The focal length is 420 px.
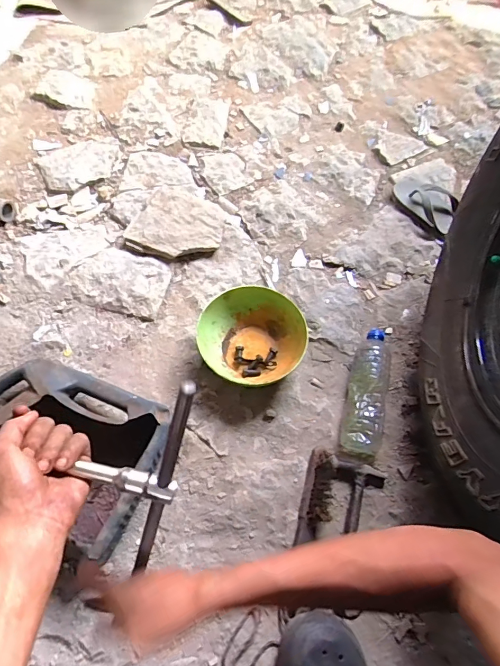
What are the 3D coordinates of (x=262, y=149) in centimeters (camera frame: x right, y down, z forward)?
(3.0, -45.8, 104.0)

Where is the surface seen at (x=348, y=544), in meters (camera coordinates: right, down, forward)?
(0.092, 0.197, 0.385)

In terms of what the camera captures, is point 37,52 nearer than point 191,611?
No

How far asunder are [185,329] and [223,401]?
0.164m

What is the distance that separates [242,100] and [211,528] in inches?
40.84

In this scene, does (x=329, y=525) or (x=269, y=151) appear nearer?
(x=329, y=525)

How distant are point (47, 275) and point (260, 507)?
1.907 ft

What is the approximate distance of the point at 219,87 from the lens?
1.134 meters

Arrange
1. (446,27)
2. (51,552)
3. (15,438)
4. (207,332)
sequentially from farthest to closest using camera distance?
1. (446,27)
2. (207,332)
3. (15,438)
4. (51,552)

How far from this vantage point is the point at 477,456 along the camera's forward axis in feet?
1.599

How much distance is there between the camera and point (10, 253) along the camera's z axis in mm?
835

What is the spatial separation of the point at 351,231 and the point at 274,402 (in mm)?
441

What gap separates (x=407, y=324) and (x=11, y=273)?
783 mm

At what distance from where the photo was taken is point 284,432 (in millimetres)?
717

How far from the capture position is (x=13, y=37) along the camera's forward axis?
120.0 cm

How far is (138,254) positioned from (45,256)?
179 millimetres

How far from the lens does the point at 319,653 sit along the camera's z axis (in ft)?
1.709

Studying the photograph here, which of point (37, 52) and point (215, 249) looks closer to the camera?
point (215, 249)

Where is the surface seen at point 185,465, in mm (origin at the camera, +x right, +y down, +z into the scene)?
(-107, 220, 687)

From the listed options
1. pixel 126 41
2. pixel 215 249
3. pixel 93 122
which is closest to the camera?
pixel 215 249

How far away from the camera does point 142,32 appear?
1.197m

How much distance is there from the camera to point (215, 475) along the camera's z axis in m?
0.678

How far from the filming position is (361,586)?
0.363 metres
